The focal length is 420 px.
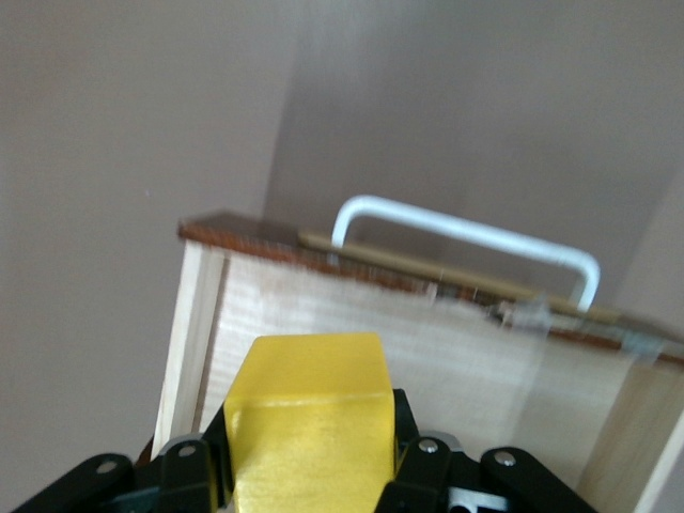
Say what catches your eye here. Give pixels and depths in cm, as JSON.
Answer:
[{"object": "cube", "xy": [310, 428], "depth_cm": 12.5}]

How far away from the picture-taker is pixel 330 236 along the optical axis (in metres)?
0.398

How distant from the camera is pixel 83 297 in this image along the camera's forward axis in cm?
42.4

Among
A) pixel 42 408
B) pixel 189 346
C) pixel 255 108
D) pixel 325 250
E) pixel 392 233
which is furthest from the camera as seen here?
pixel 42 408

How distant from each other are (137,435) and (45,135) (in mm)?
333

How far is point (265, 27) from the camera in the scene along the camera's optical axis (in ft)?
1.134

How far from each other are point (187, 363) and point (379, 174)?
0.745 feet

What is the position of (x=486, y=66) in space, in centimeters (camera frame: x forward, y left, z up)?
(34.9, -12.1, 16.3)

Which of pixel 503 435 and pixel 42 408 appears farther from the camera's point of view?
pixel 42 408

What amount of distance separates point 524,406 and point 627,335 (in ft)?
0.374

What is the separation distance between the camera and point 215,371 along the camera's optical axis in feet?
1.016

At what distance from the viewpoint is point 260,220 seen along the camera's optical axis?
0.395 m

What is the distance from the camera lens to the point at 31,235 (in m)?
0.406

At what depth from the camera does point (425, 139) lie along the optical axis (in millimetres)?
368

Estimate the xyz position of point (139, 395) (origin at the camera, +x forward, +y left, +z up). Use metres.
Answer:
(0.455, 0.227, -0.153)

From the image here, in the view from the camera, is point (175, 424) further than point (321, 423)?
Yes

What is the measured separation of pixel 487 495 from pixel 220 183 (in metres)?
0.347

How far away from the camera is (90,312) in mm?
428
